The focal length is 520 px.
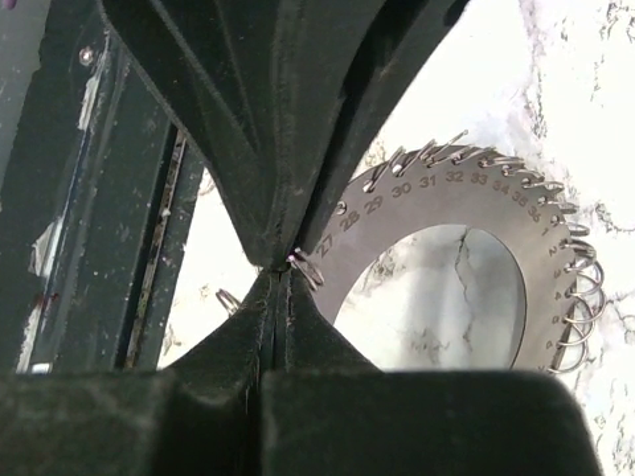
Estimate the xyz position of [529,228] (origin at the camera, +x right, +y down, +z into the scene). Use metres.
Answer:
(0.079, -0.004, 0.196)

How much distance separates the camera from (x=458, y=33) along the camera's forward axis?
0.253 m

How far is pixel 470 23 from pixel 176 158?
7.11 inches

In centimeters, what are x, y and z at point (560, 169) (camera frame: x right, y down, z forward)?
(10.8, -3.0, 23.1)

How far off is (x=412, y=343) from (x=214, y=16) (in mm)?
184

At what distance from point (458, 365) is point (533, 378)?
0.700 ft

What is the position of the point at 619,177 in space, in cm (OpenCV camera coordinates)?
(12.9, -2.6, 22.3)

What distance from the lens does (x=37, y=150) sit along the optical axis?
1.105 feet

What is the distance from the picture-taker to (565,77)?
235 millimetres

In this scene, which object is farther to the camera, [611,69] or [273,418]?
[611,69]

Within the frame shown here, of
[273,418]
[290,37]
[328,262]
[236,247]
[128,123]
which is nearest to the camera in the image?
[273,418]

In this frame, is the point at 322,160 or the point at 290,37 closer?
the point at 290,37

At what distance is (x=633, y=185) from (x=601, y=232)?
0.077 feet

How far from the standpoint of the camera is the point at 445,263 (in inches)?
9.60

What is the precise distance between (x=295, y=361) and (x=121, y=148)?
273 mm

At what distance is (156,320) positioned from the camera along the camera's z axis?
0.298 metres

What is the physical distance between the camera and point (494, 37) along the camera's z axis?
0.247m

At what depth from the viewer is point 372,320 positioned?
0.252m

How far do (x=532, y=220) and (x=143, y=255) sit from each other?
215 mm

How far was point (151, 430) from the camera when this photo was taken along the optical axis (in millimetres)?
37

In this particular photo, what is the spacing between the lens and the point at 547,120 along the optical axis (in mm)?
235

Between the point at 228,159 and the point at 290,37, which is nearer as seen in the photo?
the point at 290,37

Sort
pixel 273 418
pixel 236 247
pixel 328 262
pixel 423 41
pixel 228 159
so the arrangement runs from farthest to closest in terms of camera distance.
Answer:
pixel 236 247 → pixel 328 262 → pixel 228 159 → pixel 423 41 → pixel 273 418
